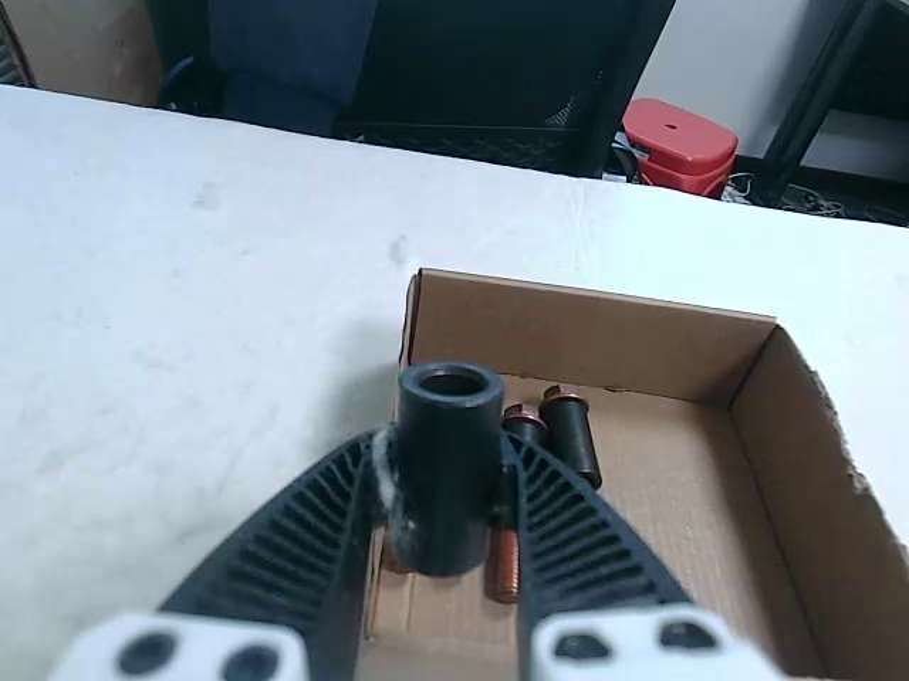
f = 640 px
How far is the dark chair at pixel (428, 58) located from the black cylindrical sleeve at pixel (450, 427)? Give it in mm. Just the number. 557
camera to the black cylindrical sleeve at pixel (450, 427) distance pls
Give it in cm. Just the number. 11.3
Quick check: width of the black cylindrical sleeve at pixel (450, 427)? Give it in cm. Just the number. 1.9
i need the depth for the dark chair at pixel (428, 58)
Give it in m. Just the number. 0.595
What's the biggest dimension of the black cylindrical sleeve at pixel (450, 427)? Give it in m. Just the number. 0.041
